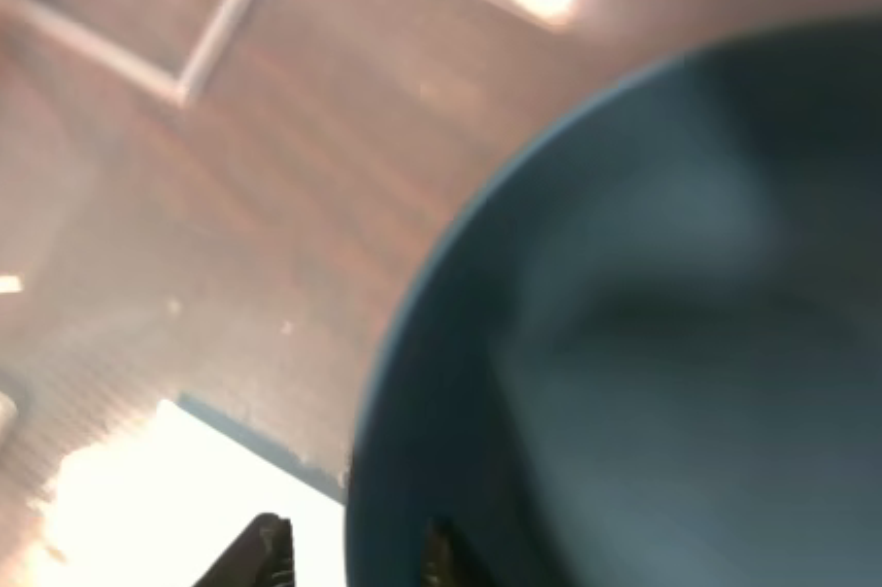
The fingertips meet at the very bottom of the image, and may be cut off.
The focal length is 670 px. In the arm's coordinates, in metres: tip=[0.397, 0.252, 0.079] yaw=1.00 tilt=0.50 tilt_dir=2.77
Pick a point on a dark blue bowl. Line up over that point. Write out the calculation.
Dark blue bowl: pixel (691, 396)
Going straight down, the gripper lands at: (382, 475)
Gap right in the image ≈ 0.077 m
Gap up in the image ≈ 0.022 m
Image right, in the arm's axes = (cos(yaw), sin(yaw)) = (cos(1.00), sin(1.00)) = (0.540, 0.841)
Image up, in the arm's axes = (-sin(yaw), cos(yaw)) = (-0.841, 0.540)
Move = gap right · image right + gap up · image up = 0.077 · (0.540, 0.841) + 0.022 · (-0.841, 0.540) = (0.023, 0.077) m
Target = tip + move = (0.397, 0.252) + (0.023, 0.077) = (0.420, 0.329) m
Length of the move = √(0.023² + 0.077²) = 0.080 m
Already lined up (within 0.02 m)? 0.080 ≥ 0.02, so no
